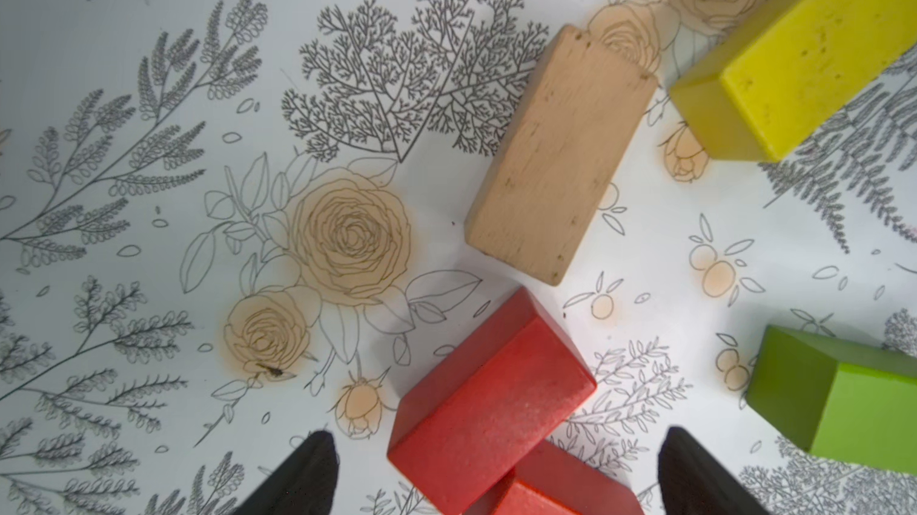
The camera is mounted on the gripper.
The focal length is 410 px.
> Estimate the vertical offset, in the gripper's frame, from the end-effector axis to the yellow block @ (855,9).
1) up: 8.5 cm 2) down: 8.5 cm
1) up: 8.5 cm
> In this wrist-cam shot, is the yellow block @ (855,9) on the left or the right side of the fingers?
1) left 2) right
2) right
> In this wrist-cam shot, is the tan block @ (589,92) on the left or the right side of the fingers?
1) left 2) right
2) right
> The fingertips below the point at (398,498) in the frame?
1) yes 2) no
2) no
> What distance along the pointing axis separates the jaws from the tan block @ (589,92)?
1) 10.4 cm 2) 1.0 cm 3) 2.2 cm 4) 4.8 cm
4) 4.8 cm
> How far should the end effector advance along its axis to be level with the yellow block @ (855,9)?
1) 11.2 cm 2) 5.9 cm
2) 5.9 cm
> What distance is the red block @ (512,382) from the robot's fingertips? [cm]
2.4 cm
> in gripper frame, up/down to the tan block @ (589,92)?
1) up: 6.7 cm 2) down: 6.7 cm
1) up: 6.7 cm
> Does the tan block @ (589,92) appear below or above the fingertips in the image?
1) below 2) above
2) above
